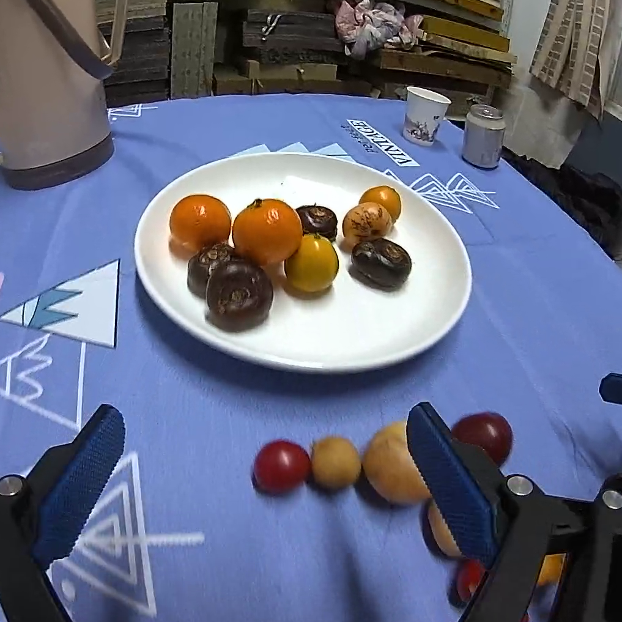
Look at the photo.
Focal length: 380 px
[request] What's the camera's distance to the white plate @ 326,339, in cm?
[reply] 24.1 centimeters
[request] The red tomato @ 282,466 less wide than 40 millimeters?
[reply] yes
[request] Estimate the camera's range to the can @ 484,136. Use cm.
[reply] 45.2 centimeters
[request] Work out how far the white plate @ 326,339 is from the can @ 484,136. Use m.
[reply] 0.447 meters
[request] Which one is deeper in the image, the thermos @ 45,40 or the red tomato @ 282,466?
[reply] the thermos
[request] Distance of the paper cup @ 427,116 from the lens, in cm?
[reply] 48.8 centimeters
